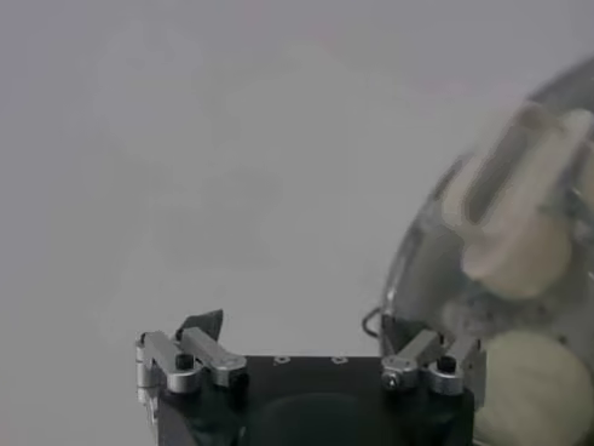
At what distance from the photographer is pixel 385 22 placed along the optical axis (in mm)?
563

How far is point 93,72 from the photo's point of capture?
508mm

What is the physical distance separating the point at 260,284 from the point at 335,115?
0.26m

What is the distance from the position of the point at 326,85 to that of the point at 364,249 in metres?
0.24

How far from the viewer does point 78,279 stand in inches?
20.42

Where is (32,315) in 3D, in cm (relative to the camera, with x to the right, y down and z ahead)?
(-35.1, 12.2, 50.9)

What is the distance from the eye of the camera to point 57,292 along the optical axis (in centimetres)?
51.4

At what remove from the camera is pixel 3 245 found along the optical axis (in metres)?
0.50

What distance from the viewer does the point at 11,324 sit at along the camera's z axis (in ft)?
1.65

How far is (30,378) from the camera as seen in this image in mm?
514

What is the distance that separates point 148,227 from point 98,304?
0.12m

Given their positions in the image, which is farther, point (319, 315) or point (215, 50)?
point (319, 315)

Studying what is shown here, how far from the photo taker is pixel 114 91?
1.683 ft

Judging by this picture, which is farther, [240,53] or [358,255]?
[358,255]

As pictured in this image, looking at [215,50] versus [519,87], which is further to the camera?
[519,87]

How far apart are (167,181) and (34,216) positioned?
177 mm

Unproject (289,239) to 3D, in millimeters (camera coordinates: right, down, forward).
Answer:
(-11, 24, 576)
